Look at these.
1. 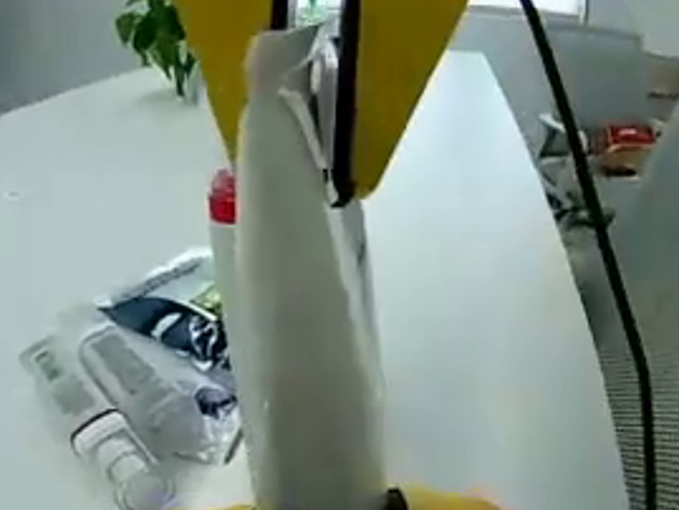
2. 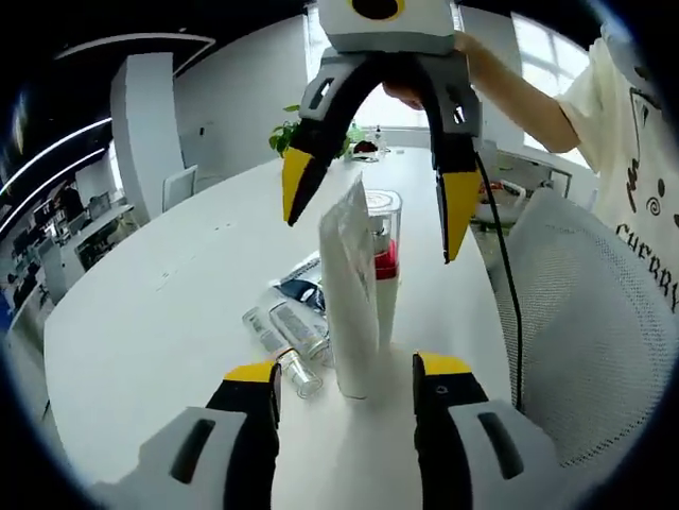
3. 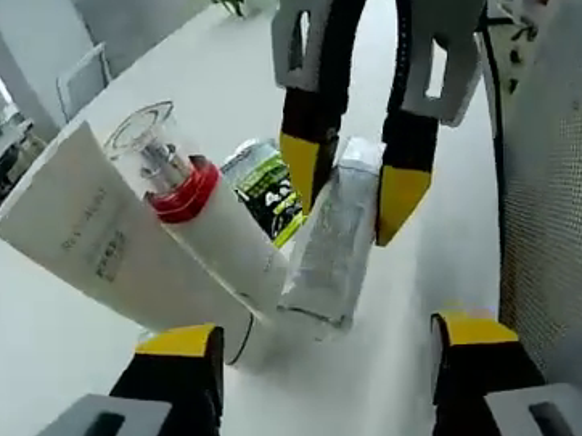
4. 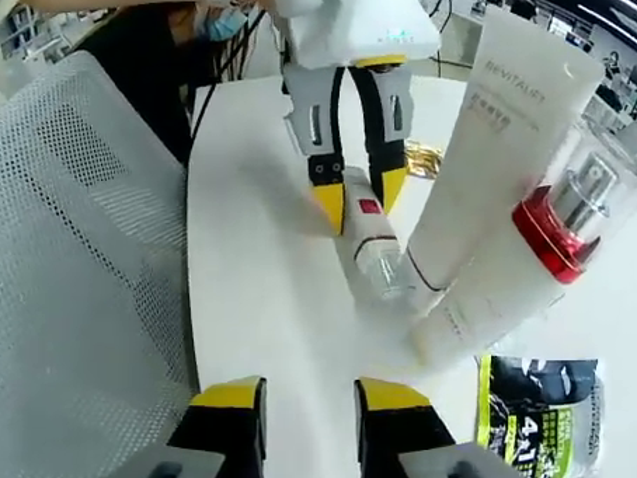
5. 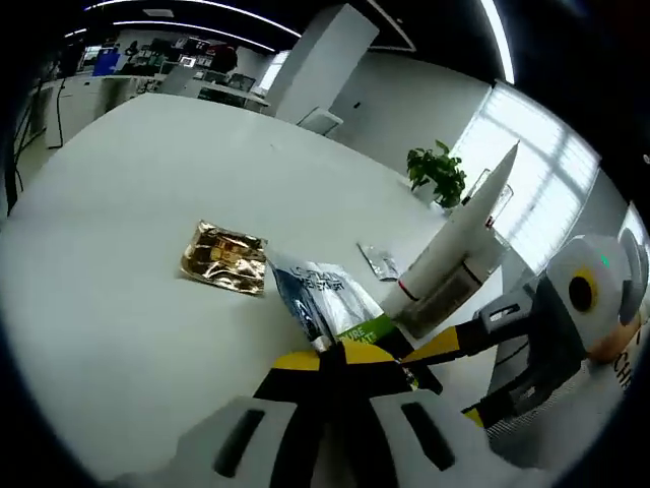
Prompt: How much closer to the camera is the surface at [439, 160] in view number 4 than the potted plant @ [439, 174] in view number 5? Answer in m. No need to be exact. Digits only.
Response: 0.58

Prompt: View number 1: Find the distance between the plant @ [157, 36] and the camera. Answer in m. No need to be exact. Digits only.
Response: 0.98

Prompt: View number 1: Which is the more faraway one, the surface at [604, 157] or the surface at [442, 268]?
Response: surface at [604, 157]

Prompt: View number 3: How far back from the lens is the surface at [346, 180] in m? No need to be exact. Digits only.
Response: 0.16

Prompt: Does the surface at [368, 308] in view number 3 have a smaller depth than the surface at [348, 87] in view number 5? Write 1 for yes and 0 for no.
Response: 1

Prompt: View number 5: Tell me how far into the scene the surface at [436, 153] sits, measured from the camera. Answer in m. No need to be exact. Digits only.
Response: 2.28

